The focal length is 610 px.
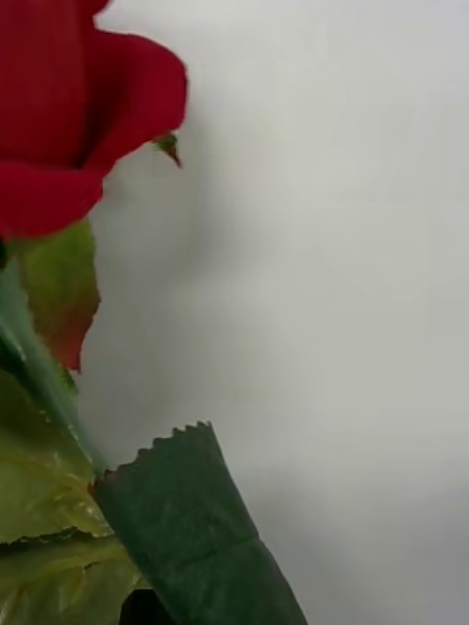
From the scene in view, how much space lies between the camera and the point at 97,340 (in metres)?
0.121

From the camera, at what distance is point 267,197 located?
0.123 m

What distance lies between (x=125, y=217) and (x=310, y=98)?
0.045m

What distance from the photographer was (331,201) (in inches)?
4.86

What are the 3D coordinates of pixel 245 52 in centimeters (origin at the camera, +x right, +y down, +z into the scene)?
(0.2, -5.4, 12.5)

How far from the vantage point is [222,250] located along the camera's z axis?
122 mm

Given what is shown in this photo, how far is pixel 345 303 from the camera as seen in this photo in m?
0.123

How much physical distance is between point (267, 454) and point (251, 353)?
2.0 cm

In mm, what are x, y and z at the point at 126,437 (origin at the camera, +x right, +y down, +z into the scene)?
(-21, 25, 120)

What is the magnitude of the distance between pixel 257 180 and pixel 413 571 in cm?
8.2

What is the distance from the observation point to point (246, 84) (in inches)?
4.89

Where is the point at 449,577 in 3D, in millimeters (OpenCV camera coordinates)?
(41, 51, 120)

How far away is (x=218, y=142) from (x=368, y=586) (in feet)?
0.303

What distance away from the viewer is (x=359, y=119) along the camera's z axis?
0.124m

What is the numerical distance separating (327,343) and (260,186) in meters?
0.034

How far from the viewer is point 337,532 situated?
12.0 cm

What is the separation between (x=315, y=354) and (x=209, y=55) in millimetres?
65

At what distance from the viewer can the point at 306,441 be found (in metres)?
0.121
